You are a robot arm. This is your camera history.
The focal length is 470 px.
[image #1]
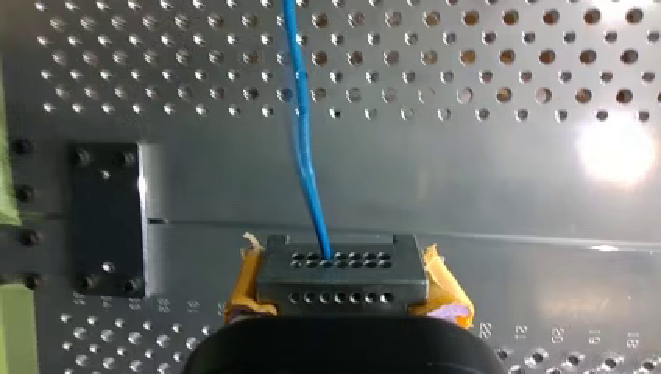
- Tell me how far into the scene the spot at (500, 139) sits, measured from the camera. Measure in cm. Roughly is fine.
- About 26 cm.
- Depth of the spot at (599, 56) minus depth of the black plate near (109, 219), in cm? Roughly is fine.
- Just about -5 cm.
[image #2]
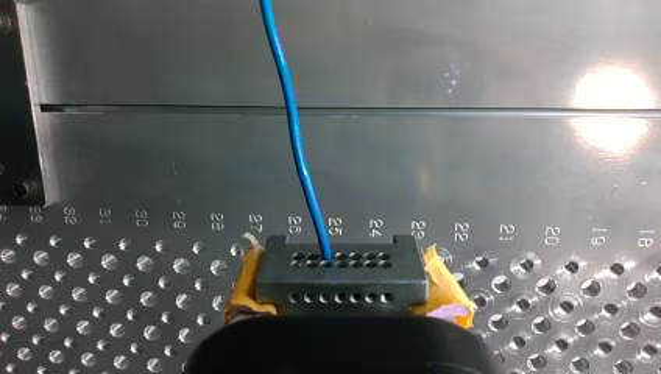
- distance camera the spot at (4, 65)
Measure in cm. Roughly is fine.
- 23 cm.
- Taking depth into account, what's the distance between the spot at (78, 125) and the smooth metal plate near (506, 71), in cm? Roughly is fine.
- Straight line: 20 cm.
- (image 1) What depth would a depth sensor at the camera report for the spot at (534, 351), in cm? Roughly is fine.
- That's 27 cm.
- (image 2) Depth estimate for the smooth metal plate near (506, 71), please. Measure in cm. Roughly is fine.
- That's 20 cm.
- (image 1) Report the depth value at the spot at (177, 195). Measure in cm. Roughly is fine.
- It's about 29 cm away.
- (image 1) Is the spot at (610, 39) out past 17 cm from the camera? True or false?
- True
